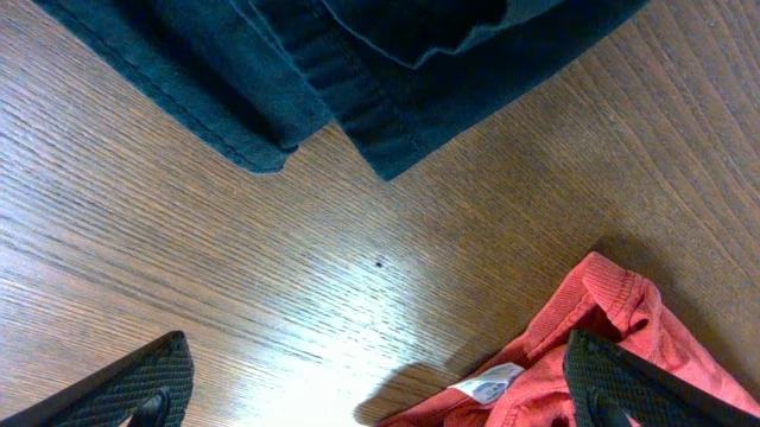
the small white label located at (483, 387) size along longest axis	1.3 in
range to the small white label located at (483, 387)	8.0 in
